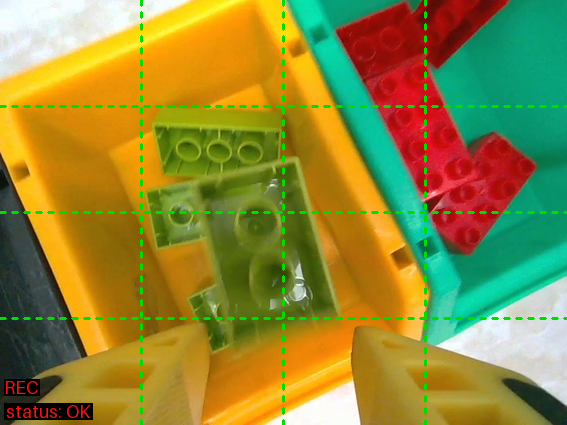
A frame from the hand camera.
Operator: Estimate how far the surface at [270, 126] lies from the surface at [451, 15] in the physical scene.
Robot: About 0.106 metres
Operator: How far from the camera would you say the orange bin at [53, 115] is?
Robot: About 0.139 metres
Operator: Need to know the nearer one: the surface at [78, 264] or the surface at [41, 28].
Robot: The surface at [78, 264]
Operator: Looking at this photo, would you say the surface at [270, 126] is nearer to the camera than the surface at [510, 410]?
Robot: No
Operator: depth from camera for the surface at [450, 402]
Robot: About 0.058 metres
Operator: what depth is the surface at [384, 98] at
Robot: About 0.163 metres
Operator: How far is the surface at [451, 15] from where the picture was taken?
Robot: About 0.172 metres
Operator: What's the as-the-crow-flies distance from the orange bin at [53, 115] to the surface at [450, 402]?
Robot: About 0.162 metres
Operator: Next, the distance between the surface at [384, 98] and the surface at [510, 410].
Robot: About 0.139 metres
